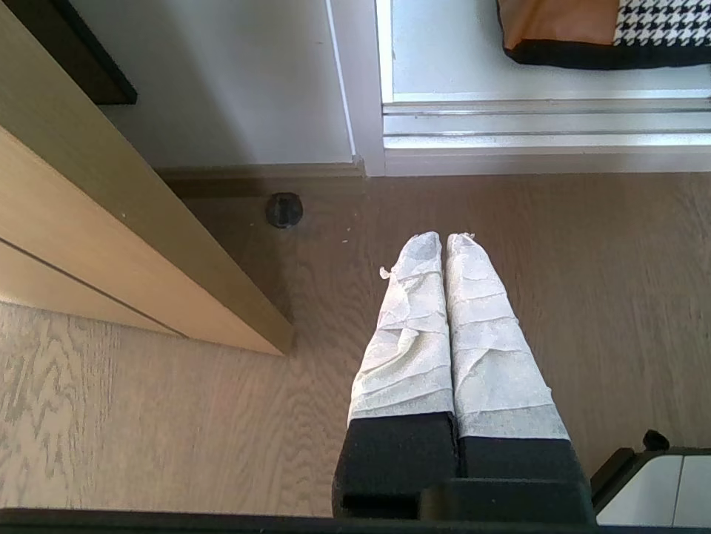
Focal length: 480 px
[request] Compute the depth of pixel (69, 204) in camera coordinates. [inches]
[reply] 11.4 inches
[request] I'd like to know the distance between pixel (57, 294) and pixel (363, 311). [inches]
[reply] 15.9 inches
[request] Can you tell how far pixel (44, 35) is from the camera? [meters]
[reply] 0.515 meters
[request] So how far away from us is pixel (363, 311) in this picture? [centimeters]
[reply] 75.7 centimeters
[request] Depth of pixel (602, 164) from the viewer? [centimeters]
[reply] 78.8 centimeters
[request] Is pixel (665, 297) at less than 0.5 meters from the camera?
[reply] no
